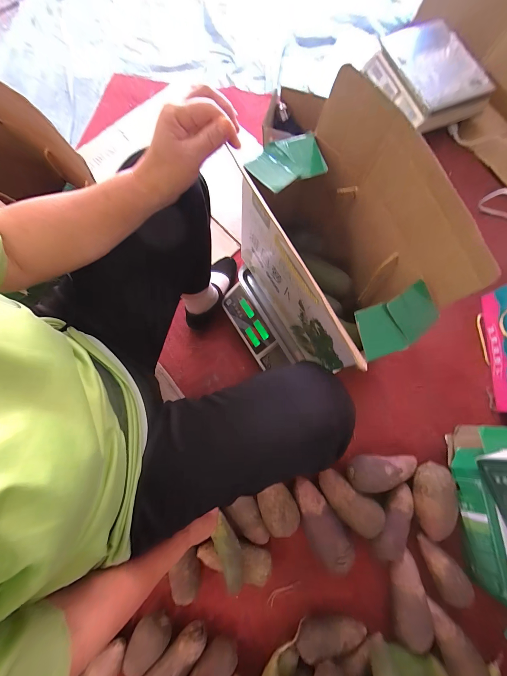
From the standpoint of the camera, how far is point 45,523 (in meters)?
0.17

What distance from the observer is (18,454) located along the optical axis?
0.18 meters

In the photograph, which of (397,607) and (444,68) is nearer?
(397,607)

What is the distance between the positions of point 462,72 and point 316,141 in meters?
0.89

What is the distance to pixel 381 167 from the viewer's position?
407 mm

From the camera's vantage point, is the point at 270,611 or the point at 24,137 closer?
the point at 270,611

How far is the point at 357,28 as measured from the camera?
1.05 m

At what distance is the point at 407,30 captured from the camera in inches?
37.77

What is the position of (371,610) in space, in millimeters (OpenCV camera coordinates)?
(267, 614, 528)

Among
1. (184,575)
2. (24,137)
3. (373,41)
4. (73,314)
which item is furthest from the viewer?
(373,41)

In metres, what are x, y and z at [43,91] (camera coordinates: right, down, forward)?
(-0.806, -0.941, 1.076)

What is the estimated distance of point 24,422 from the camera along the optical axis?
7.82 inches

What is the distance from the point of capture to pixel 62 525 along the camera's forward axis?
0.19m

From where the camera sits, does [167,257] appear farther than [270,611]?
No

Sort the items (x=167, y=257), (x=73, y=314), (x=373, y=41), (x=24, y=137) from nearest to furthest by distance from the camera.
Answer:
(x=73, y=314) → (x=167, y=257) → (x=24, y=137) → (x=373, y=41)

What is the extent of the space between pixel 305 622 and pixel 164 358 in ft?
2.34

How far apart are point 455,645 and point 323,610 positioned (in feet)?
0.92

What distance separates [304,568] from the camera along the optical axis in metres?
0.60

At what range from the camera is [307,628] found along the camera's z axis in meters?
0.52

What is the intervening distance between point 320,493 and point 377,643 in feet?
0.98

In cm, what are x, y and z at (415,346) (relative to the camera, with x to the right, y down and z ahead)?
(45.2, 2.9, 70.4)

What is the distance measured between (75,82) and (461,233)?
1427 millimetres

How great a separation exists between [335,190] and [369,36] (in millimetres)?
1122
